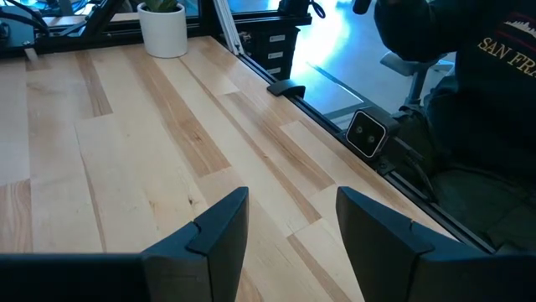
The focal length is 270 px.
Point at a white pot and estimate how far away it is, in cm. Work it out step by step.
Pixel: (162, 24)
Edge pixels: (142, 31), (186, 28)
Apparent size = sqrt((186 - 142)^2 + (31 - 28)^2) = 44 px
Actual size: about 7.6 cm
Distance from the camera = focal length * actual size / apparent size = 270 * 7.6 / 44 = 46.6 cm
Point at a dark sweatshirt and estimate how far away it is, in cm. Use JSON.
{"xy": [481, 28], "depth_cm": 39.7}
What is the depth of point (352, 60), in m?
2.739
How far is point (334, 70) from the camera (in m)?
2.554
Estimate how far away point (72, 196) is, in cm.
25.3
